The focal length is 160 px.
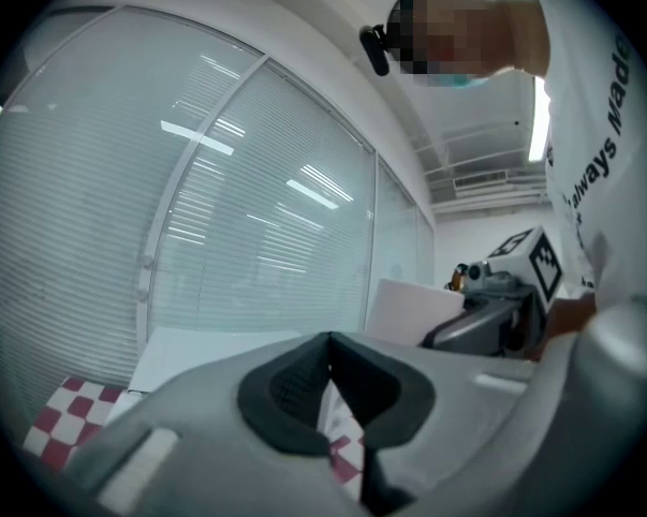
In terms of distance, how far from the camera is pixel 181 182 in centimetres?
38.4

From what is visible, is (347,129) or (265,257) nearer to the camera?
(265,257)

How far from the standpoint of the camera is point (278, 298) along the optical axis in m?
0.636

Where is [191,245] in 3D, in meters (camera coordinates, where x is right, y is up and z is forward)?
(-0.409, 0.040, 0.418)

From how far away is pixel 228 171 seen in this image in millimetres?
494

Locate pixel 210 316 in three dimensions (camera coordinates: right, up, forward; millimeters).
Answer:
(-365, -193, 448)

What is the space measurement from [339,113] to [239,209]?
110.3 cm

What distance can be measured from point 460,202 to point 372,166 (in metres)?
2.304

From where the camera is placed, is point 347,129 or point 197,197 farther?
point 347,129

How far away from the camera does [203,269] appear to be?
44.3cm

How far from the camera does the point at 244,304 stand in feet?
1.749

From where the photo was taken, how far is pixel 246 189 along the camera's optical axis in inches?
21.53

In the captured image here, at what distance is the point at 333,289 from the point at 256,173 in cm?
67.2

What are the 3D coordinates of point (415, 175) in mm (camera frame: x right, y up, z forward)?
(1416, 1265, 2121)

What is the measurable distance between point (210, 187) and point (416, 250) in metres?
2.209

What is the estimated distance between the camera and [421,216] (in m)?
2.194

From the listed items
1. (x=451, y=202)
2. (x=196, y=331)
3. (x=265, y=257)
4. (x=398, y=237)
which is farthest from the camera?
(x=451, y=202)

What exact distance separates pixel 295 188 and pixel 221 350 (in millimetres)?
686

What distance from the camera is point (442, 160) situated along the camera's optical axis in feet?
7.208

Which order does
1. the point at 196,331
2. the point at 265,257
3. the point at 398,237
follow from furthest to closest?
the point at 398,237, the point at 265,257, the point at 196,331

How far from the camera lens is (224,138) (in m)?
0.472

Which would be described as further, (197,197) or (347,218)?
(347,218)

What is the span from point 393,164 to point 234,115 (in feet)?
5.289
